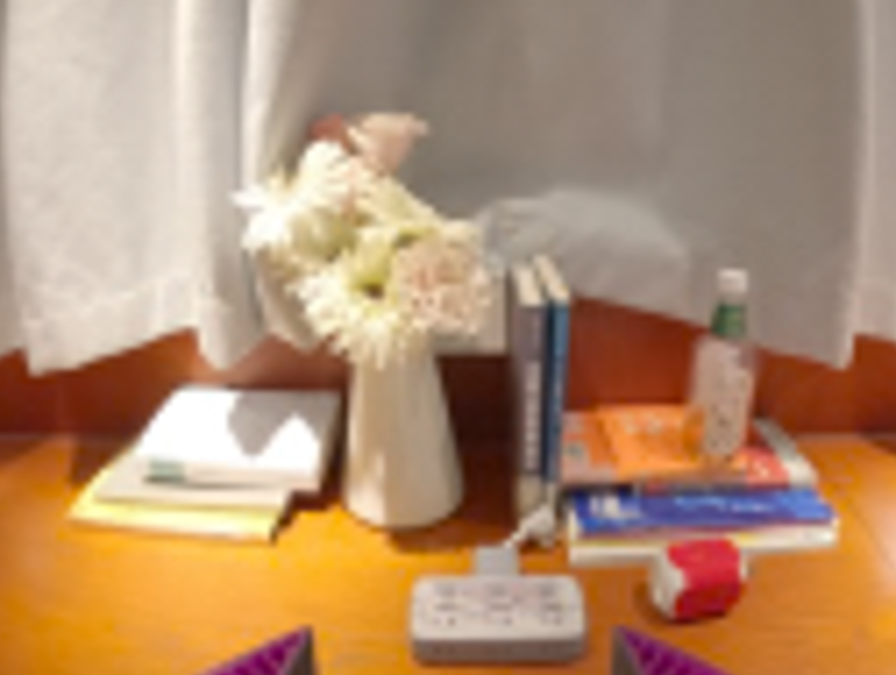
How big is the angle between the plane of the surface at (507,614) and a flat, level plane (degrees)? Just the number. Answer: 1
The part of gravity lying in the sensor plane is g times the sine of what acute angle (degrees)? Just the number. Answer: 70
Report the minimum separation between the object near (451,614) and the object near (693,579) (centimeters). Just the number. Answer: 7.0
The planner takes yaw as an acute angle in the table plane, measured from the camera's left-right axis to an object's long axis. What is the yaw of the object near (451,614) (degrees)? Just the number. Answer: 3
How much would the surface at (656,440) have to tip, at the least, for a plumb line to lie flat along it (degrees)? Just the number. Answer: 89
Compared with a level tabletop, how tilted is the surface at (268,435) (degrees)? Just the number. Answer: 9
